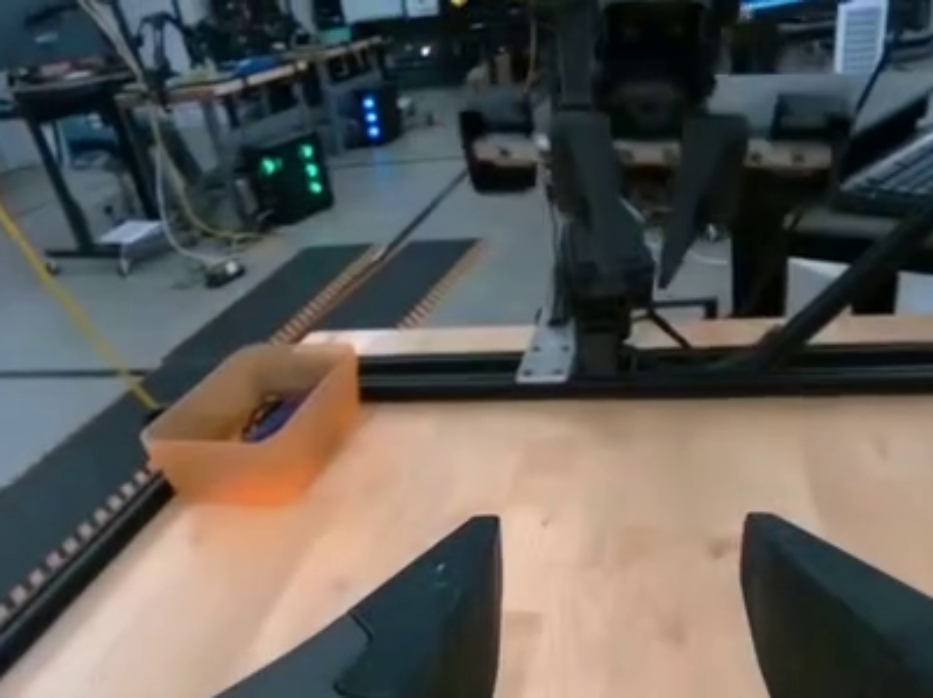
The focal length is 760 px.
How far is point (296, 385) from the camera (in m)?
0.756
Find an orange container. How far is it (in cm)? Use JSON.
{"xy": [224, 468], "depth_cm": 61.1}
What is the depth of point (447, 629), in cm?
7.3
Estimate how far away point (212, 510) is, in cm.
63.1
